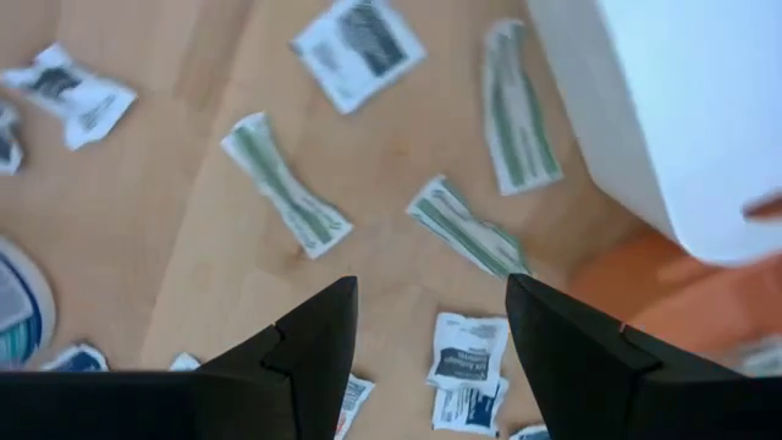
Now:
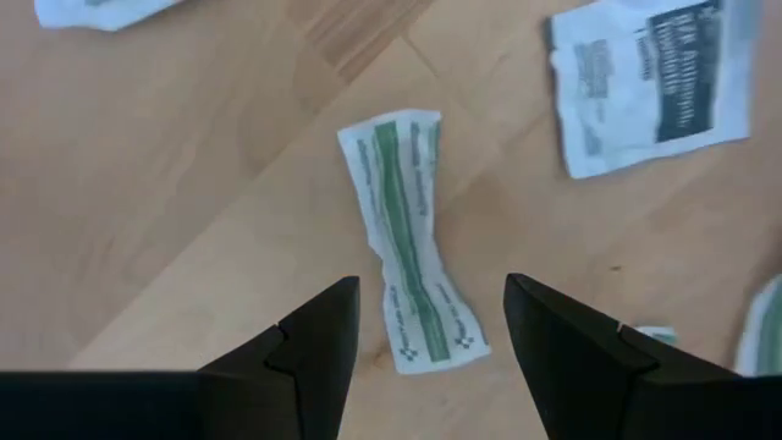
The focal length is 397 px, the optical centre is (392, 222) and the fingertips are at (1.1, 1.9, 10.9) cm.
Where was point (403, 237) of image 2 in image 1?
[277, 182]
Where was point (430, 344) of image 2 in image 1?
[318, 234]
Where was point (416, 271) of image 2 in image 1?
[289, 195]
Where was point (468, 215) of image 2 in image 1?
[304, 157]
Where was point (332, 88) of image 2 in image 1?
[207, 122]
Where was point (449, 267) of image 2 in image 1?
[309, 187]
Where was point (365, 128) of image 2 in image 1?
[232, 135]
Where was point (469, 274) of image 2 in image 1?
[323, 186]
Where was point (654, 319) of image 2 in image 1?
[440, 172]
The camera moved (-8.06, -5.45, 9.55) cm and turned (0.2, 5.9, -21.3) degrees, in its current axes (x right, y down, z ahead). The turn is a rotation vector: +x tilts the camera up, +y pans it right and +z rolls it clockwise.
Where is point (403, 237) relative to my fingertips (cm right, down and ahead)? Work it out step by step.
In image 1: (277, 182)
Lens distortion: small
Without the rotation = (277, 182) rotated by (-0.2, -5.9, 21.3) degrees = (255, 134)
Parallax in x = 255 - 403 = -148 px
Pixels from centre = 255 - 392 = -137 px
Depth = (focal length * move right - pixels from centre * move ahead) / parallax = (397 * (-8.06) - (-137) * 9.55) / (-148) = (-3199.82 - (-1308.35)) / (-148) = -1891.47 / (-148) = 12.8 cm
Right of the camera = (x - centre x) * depth / focal length = (403 - 392) * 12.8 / 397 = 0.4 cm
Down from the camera = (y - centre y) * depth / focal length = (237 - 222) * 12.8 / 397 = 0.5 cm
Offset = (right, down, depth) - fingertips = (0.4, 0.5, 12.8) - (1.1, 1.9, 10.9) = (-0.7, -1.4, 1.9) cm
Between the fingers? no
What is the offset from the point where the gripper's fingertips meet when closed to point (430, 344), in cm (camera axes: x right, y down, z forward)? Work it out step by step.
In image 1: (318, 234)
Lens distortion: small
Without the rotation = (318, 234) rotated by (-0.2, -5.9, 21.3) degrees = (276, 200)
Parallax in x = 276 - 430 = -154 px
Pixels from centre = 276 - 392 = -116 px
Depth = (focal length * move right - pixels from centre * move ahead) / parallax = (397 * (-8.06) - (-116) * 9.55) / (-154) = (-3199.82 - (-1107.8)) / (-154) = -2092.02 / (-154) = 13.6 cm
Right of the camera = (x - centre x) * depth / focal length = (430 - 392) * 13.6 / 397 = 1.3 cm
Down from the camera = (y - centre y) * depth / focal length = (344 - 222) * 13.6 / 397 = 4.2 cm
Offset = (right, down, depth) - fingertips = (1.3, 4.2, 13.6) - (1.1, 1.9, 10.9) = (0.2, 2.3, 2.7) cm
Between the fingers? no
